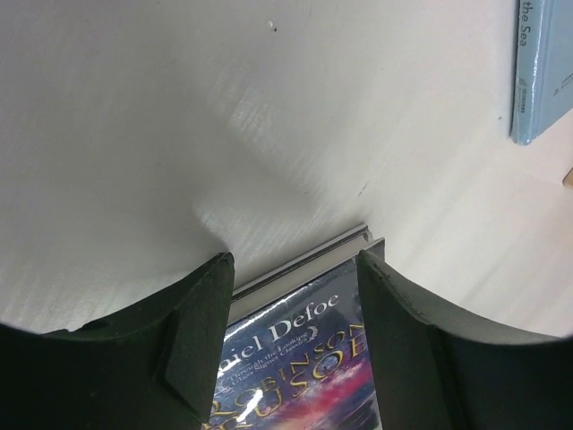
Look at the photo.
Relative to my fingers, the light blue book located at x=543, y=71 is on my right.
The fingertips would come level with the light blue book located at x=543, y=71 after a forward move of 9.4 cm.
